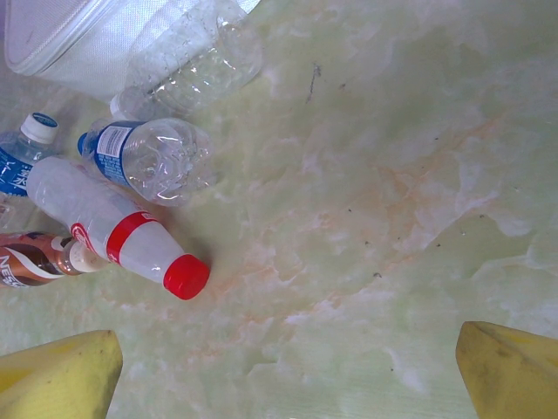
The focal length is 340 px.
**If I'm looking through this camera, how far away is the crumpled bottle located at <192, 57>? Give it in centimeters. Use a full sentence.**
In camera coordinates, the crumpled bottle located at <192, 57> has a depth of 28.0 cm.

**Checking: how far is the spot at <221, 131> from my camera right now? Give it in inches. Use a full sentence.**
The spot at <221, 131> appears at a camera distance of 10.7 in.

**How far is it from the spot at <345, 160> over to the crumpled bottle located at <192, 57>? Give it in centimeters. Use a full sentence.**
The real-world distance between the spot at <345, 160> and the crumpled bottle located at <192, 57> is approximately 16.3 cm.

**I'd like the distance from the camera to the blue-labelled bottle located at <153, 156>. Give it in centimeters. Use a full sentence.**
Along the camera's viewing axis, the blue-labelled bottle located at <153, 156> is 23.4 cm out.

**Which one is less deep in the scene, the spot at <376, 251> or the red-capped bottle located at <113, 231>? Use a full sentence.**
In the depth comparison of the spot at <376, 251> and the red-capped bottle located at <113, 231>, the closer one is the spot at <376, 251>.

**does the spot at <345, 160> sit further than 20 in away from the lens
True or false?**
false

